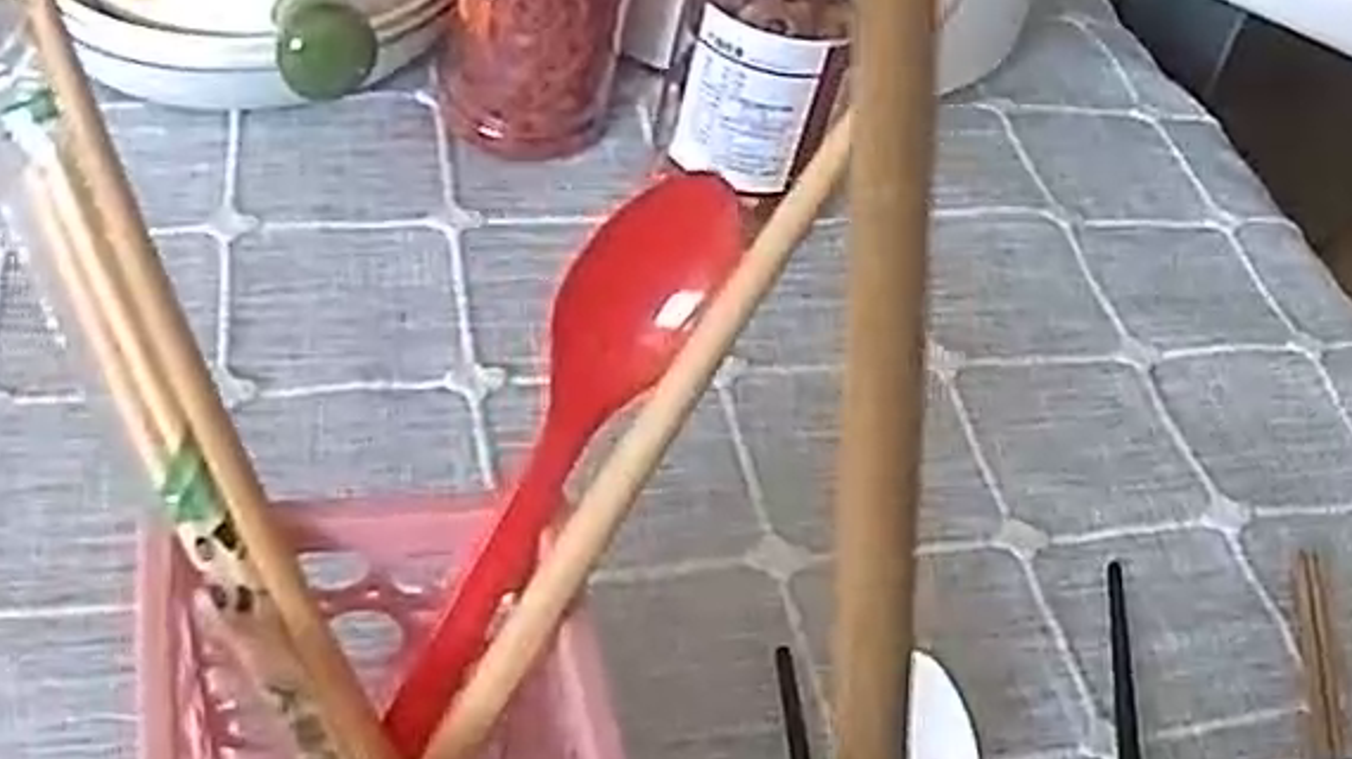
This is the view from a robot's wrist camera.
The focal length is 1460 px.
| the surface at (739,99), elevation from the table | 5.6 cm. |
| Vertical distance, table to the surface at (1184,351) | 0.0 cm. |
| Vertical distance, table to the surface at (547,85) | 3.0 cm. |
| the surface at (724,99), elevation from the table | 5.4 cm. |
